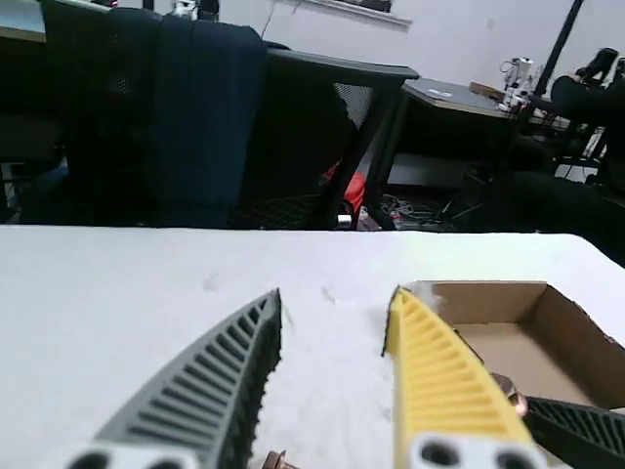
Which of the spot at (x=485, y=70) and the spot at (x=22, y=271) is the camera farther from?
Looks like the spot at (x=485, y=70).

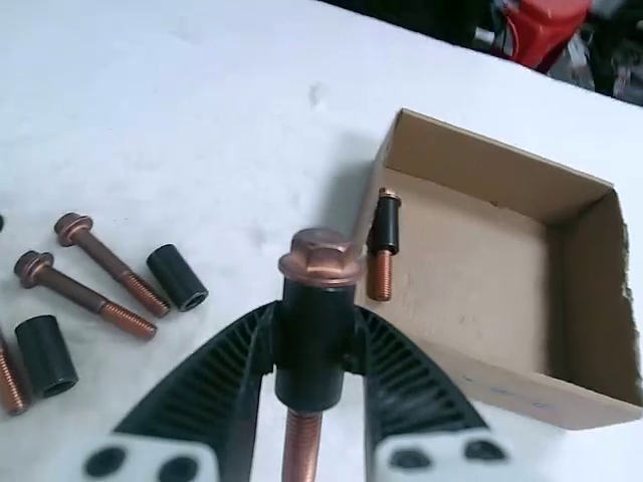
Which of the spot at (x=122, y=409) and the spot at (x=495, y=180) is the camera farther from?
Looks like the spot at (x=495, y=180).

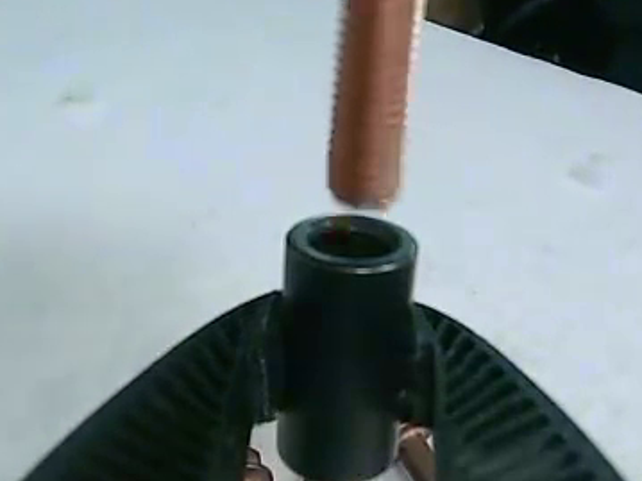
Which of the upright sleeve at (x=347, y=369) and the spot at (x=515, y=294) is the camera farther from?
Looks like the spot at (x=515, y=294).

